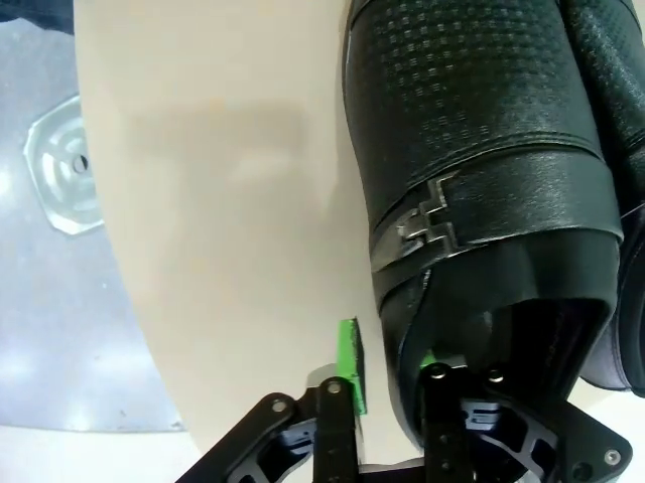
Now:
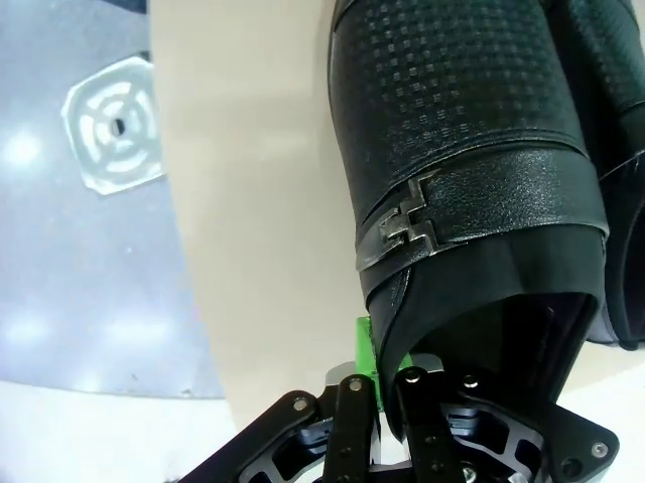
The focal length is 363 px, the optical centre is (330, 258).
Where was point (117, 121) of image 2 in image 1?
[81, 157]
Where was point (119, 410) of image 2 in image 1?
[110, 447]
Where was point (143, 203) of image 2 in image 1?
hidden
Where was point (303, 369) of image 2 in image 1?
hidden
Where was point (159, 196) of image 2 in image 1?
hidden
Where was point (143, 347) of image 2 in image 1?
[128, 383]
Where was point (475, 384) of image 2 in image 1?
on the gripper
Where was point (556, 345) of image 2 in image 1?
on the gripper
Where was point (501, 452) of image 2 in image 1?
on the gripper
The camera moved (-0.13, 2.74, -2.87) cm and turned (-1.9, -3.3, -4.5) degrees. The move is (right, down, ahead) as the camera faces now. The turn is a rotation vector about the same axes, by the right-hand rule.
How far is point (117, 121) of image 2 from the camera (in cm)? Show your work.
In image 1: (81, 157)
Lens distortion: too large to triangulate
Depth by eye ≈ 60.1 cm
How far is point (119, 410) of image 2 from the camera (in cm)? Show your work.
In image 1: (110, 447)
Lens distortion: too large to triangulate
Depth by eye ≈ 140.9 cm
